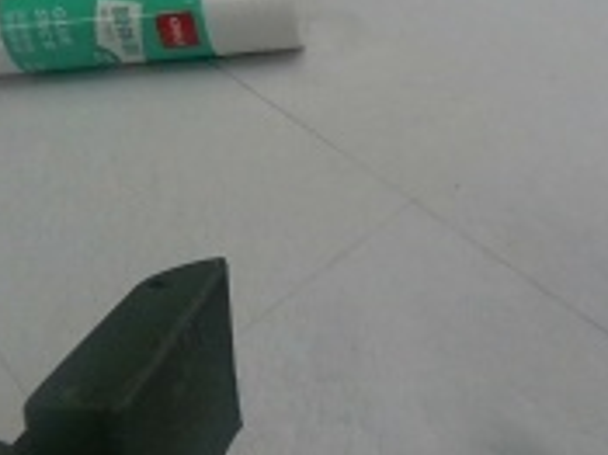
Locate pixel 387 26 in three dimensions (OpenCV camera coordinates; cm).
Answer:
(2.6, -6.1, 23.0)

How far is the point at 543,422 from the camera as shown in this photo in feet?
0.450

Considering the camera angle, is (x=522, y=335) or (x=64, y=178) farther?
(x=64, y=178)

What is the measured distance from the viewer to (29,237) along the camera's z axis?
194 mm

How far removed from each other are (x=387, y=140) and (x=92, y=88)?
0.091m

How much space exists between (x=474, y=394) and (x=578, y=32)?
12.4 centimetres

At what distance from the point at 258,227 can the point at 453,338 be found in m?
0.056

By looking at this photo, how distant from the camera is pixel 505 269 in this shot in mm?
163

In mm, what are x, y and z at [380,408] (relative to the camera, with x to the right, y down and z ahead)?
(15, 35, 145)

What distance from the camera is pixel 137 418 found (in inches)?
2.76

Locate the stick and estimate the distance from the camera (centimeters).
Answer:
[119, 19], 21.8 centimeters

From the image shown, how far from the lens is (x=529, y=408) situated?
5.49 inches

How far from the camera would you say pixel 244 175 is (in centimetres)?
19.6

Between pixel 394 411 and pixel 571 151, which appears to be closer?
pixel 394 411

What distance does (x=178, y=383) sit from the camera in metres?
0.081

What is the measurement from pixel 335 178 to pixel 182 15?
6.6cm

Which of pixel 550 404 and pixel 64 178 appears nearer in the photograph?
pixel 550 404

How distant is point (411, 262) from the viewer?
168 mm
